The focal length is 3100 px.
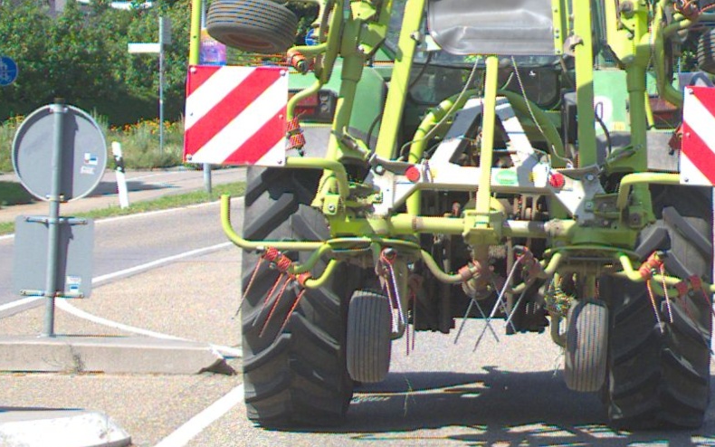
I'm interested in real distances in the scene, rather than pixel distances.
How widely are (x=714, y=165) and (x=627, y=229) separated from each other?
764mm

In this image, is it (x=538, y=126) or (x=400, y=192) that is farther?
(x=538, y=126)

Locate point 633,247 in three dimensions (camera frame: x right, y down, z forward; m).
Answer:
(1.17, 0.10, 13.11)

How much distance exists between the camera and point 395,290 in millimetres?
15170

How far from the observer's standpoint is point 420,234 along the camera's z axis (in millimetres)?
13193

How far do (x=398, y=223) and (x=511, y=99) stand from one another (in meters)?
1.04

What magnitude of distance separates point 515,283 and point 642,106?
3.37 ft

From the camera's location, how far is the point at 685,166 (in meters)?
14.4

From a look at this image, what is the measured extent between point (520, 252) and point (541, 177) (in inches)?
16.7

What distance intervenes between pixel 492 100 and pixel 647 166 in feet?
4.05

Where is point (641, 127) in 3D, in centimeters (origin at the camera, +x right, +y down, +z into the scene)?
(133, -45, 1453)

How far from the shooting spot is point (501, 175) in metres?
12.8

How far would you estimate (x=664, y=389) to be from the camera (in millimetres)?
14575

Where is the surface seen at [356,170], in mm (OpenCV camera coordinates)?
(-5, -224, 13293)

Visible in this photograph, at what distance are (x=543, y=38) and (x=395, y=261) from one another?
1158 mm

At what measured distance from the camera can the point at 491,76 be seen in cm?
1511

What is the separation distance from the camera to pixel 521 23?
12.6 m

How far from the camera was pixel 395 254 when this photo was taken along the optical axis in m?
13.1

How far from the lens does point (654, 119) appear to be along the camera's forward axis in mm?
13008
